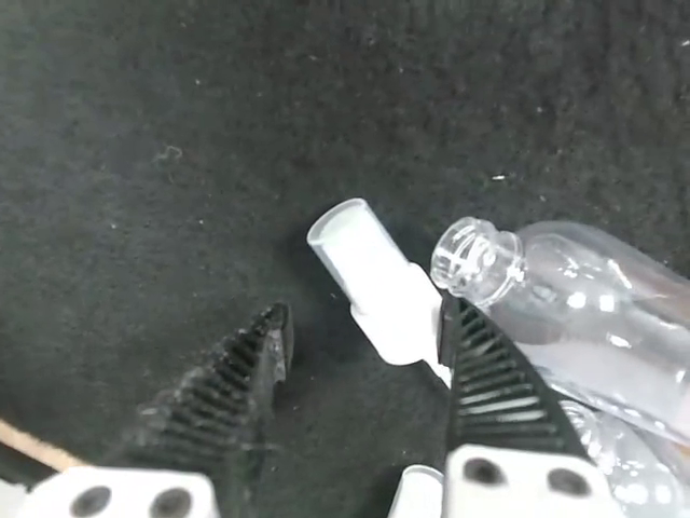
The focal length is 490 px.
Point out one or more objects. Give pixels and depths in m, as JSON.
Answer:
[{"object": "open-necked bottle", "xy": [571, 313], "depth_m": 0.127}, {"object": "white spray cap", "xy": [367, 270], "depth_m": 0.123}]

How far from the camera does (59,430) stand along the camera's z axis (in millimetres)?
140

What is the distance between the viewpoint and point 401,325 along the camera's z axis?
0.420 ft

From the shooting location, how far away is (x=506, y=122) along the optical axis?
0.420 ft

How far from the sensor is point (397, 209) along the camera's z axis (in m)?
0.132

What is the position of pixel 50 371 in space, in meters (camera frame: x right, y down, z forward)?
(-0.078, 0.032, 0.133)

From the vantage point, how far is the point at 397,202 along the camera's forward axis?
13.1 centimetres

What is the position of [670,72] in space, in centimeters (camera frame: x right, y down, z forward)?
(8.7, -4.8, 12.9)

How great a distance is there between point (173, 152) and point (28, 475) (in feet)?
0.342

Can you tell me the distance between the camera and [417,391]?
15.3 centimetres

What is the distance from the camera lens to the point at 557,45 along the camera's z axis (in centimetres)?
12.3

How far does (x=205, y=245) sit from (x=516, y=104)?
0.089 m

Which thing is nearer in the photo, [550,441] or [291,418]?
[550,441]

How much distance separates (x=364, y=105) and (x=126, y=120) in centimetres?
5.7

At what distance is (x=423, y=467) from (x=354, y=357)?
0.049m

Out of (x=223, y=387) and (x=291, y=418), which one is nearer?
(x=223, y=387)

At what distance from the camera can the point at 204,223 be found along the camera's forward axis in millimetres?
126
